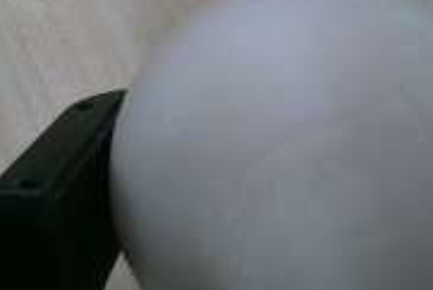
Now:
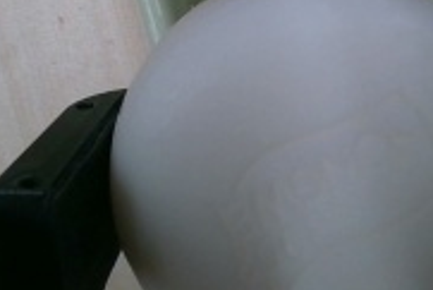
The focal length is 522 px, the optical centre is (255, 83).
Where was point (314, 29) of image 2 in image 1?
moved
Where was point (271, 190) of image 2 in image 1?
moved
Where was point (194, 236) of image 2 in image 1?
moved
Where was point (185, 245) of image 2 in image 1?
moved
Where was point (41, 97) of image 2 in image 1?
out of view
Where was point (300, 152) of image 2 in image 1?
moved
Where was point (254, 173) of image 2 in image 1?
moved
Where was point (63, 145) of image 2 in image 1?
on the gripper
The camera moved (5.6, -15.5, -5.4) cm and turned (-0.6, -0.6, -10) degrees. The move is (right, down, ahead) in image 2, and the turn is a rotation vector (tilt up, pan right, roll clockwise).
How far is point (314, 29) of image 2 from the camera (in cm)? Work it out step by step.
Match in image 1: it moved, so can't triangulate
Estimated depth ≈ 6.8 cm
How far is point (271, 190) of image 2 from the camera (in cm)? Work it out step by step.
Match in image 1: it moved, so can't triangulate
Estimated depth ≈ 6.6 cm
